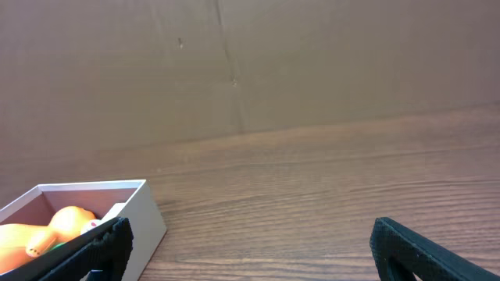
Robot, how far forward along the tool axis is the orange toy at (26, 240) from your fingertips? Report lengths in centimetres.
16.0
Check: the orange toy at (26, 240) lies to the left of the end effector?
Yes.
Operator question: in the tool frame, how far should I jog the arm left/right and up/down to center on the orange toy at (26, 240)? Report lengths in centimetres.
left 27.8, down 17.5
